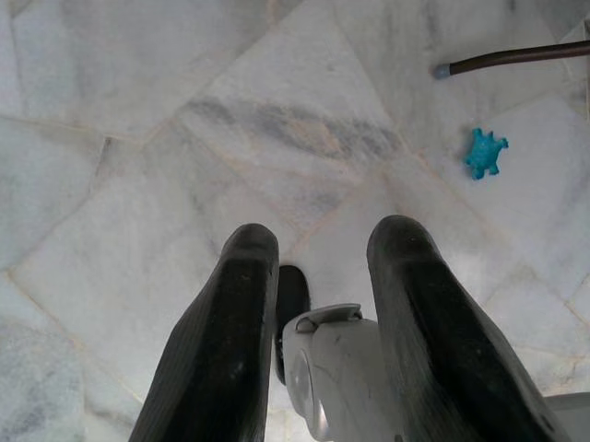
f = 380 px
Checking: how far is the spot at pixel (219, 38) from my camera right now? Estimated at 668mm.
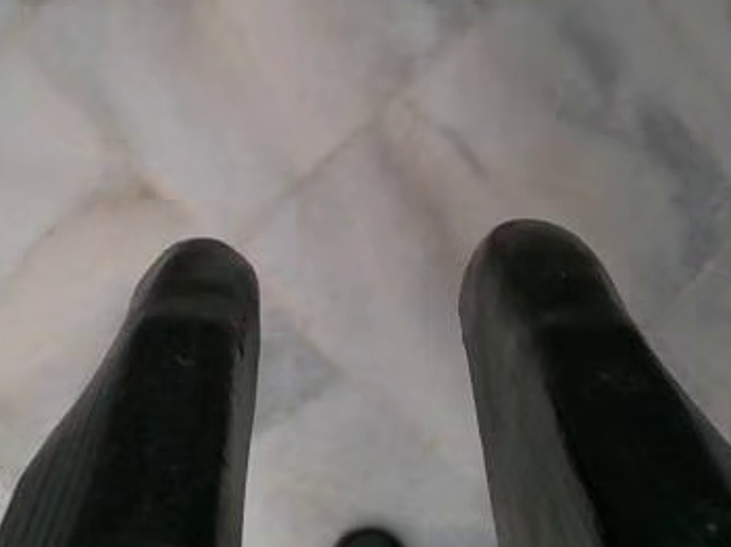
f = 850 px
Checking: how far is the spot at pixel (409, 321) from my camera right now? Estimated at 682mm.
